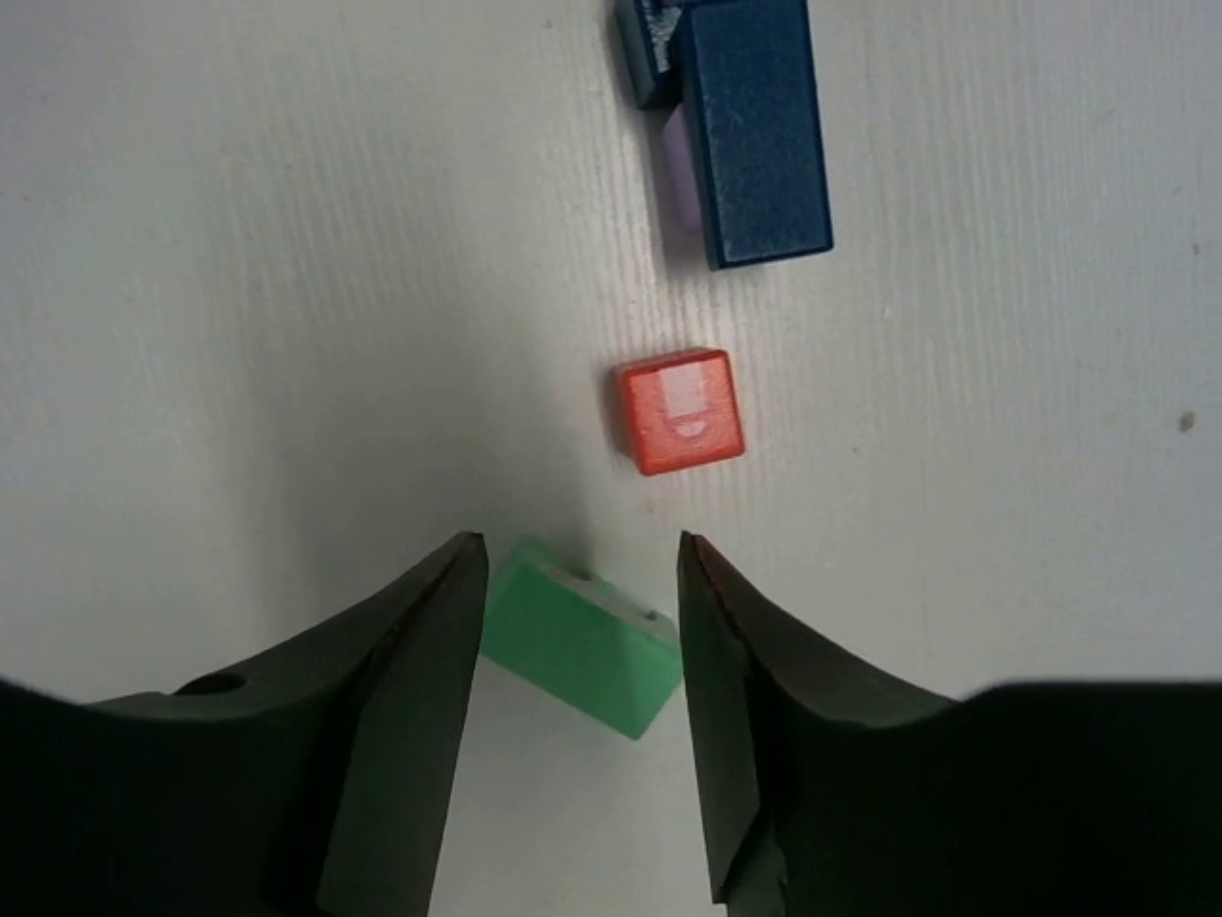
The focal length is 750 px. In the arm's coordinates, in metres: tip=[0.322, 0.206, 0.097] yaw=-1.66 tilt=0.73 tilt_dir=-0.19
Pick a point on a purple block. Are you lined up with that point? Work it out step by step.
Purple block: at (680, 163)
Where the gripper would land if lowered vertically: (566, 479)
Gap right in the picture ≈ 0.030 m
Gap up in the picture ≈ 0.090 m
Picture right, in the arm's axes = (cos(yaw), sin(yaw)) = (cos(-1.66), sin(-1.66)) = (-0.089, -0.996)
Picture up, in the arm's axes = (-sin(yaw), cos(yaw)) = (0.996, -0.089)
Move = gap right · picture right + gap up · picture up = 0.030 · (-0.089, -0.996) + 0.090 · (0.996, -0.089) = (0.087, -0.038) m
New position = tip + move = (0.322, 0.206) + (0.087, -0.038) = (0.409, 0.168) m
Length of the move = √(0.087² + (-0.038)²) = 0.095 m
Lined up (within 0.02 m)? 0.095 ≥ 0.02, so no
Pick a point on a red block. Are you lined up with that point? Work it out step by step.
Red block: at (680, 405)
Where the gripper would land if lowered vertically: (566, 479)
Gap right in the picture ≈ 0.030 m
Gap up in the picture ≈ 0.025 m
Picture right, in the arm's axes = (cos(yaw), sin(yaw)) = (cos(-1.66), sin(-1.66)) = (-0.089, -0.996)
Picture up, in the arm's axes = (-sin(yaw), cos(yaw)) = (0.996, -0.089)
Move = gap right · picture right + gap up · picture up = 0.030 · (-0.089, -0.996) + 0.025 · (0.996, -0.089) = (0.022, -0.032) m
New position = tip + move = (0.322, 0.206) + (0.022, -0.032) = (0.344, 0.174) m
Length of the move = √(0.022² + (-0.032)²) = 0.039 m
Lined up (within 0.02 m)? 0.039 ≥ 0.02, so no
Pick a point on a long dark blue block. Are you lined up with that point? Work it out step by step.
Long dark blue block: at (745, 62)
Where the gripper would land if lowered vertically: (566, 479)
Gap right in the picture ≈ 0.040 m
Gap up in the picture ≈ 0.106 m
Picture right, in the arm's axes = (cos(yaw), sin(yaw)) = (cos(-1.66), sin(-1.66)) = (-0.089, -0.996)
Picture up, in the arm's axes = (-sin(yaw), cos(yaw)) = (0.996, -0.089)
Move = gap right · picture right + gap up · picture up = 0.040 · (-0.089, -0.996) + 0.106 · (0.996, -0.089) = (0.102, -0.049) m
New position = tip + move = (0.322, 0.206) + (0.102, -0.049) = (0.424, 0.157) m
Length of the move = √(0.102² + (-0.049)²) = 0.113 m
Lined up (within 0.02 m)? 0.113 ≥ 0.02, so no
